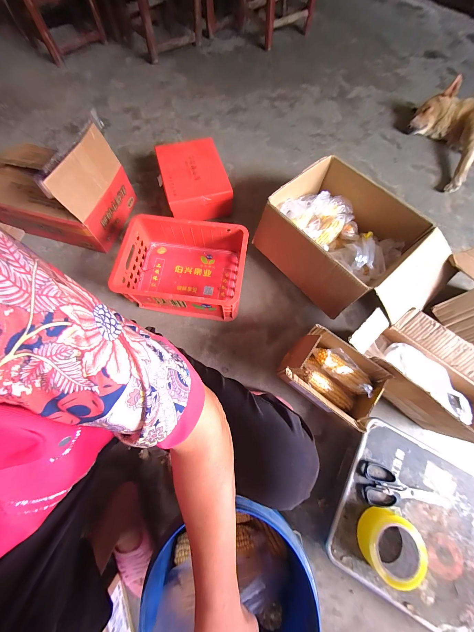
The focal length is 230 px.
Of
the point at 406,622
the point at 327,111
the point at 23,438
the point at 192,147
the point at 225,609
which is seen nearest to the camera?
the point at 23,438

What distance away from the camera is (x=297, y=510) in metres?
0.60

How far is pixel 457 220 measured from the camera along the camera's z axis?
904 millimetres

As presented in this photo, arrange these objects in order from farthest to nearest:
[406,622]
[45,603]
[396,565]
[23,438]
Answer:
1. [406,622]
2. [396,565]
3. [45,603]
4. [23,438]

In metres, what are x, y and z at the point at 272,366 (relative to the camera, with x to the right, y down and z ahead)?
(0.109, 0.152, 0.693)

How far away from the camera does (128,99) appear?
3.576 feet

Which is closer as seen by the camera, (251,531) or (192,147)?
(251,531)

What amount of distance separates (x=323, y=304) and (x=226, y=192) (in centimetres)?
51.3

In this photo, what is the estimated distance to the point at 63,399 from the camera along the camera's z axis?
0.14 meters

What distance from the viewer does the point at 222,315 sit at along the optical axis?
2.462 ft

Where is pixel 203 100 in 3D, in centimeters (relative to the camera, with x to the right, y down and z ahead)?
(-17.0, -107.9, 114.0)

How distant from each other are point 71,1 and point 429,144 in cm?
186.3

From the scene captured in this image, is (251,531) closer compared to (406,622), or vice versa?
(251,531)

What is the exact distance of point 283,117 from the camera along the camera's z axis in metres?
1.10

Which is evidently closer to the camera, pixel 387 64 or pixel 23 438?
pixel 23 438

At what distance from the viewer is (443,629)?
1.447 feet

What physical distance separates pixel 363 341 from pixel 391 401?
0.23 metres

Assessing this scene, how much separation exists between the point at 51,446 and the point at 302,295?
73.8cm

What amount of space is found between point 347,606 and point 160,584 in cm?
45.1

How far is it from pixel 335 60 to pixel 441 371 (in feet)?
5.44

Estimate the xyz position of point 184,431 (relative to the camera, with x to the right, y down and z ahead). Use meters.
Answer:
(-0.046, 0.102, 0.200)

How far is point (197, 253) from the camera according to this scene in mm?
795

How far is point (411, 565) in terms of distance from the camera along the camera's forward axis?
0.45 meters
